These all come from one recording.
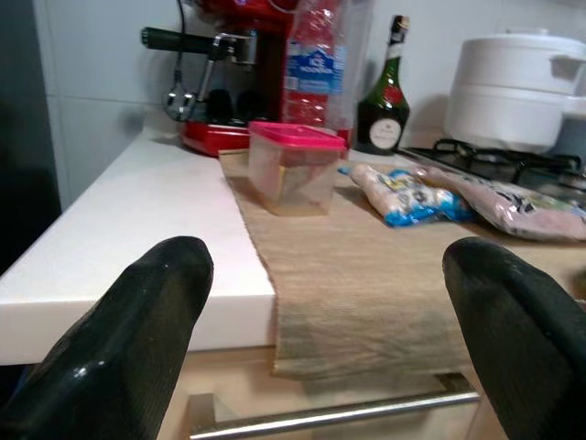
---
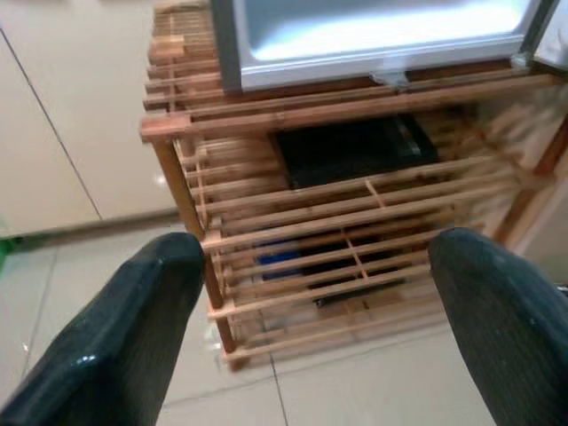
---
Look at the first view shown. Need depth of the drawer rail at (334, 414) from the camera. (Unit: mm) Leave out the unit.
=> 235
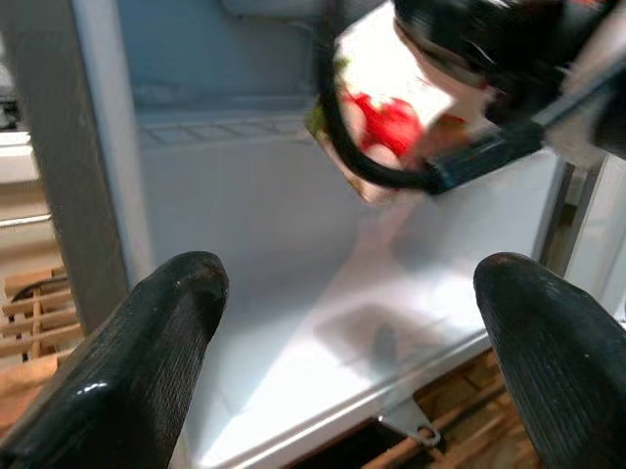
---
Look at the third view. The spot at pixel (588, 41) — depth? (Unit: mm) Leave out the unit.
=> 135
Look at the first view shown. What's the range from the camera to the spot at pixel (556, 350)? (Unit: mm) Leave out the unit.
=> 60
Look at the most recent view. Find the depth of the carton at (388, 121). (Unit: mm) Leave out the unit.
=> 160
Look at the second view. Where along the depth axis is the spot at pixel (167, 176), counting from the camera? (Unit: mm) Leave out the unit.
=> 409
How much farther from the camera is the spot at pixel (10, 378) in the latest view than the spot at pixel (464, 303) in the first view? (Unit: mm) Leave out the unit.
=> 266
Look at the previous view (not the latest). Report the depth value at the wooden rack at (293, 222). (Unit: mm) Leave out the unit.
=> 540
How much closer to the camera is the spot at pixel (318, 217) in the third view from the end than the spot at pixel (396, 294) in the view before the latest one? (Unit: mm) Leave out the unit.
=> 611
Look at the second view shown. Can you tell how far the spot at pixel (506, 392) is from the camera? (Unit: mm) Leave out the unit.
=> 69
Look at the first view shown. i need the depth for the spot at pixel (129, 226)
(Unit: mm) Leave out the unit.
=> 254
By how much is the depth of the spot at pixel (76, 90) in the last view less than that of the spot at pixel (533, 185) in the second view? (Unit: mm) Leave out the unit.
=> 444
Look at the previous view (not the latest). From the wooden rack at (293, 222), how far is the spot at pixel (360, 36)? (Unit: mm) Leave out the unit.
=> 265
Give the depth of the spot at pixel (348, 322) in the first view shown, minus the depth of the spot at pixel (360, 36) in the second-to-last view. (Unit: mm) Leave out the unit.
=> -232
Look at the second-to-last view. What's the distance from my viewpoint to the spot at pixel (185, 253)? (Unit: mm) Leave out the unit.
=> 86
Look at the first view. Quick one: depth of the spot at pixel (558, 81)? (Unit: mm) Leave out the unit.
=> 571
